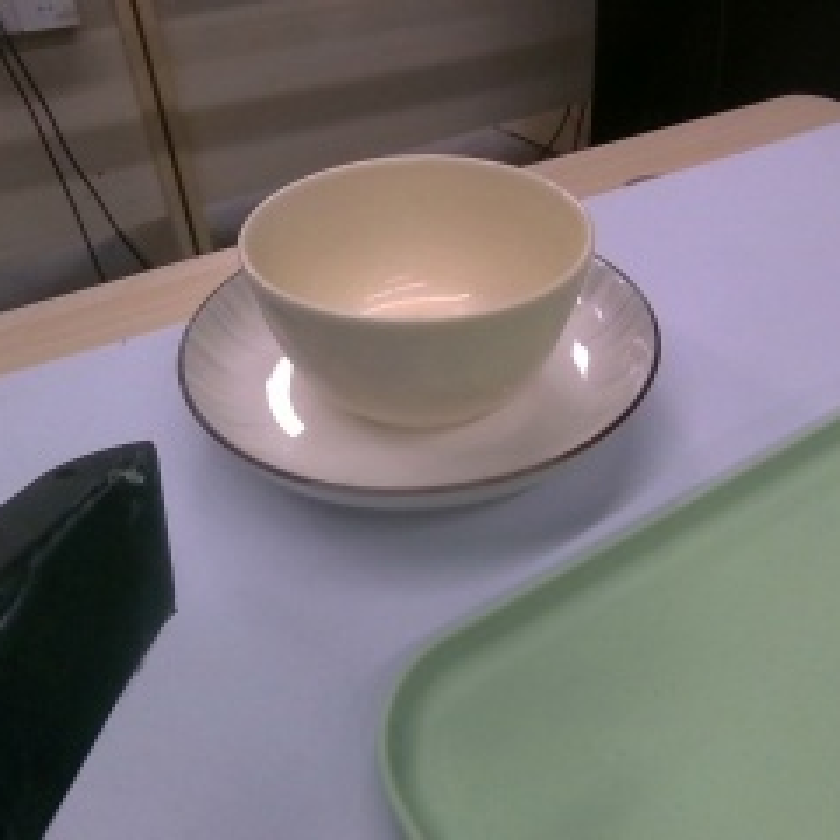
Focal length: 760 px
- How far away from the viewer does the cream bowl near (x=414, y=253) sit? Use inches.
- approx. 12.5 in
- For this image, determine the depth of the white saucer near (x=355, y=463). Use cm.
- approx. 26.9 cm
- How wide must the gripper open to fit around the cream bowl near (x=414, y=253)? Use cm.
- approx. 10.1 cm
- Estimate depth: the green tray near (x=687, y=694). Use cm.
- approx. 20.3 cm
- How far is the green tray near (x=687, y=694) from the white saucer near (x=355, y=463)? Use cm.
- approx. 13.1 cm
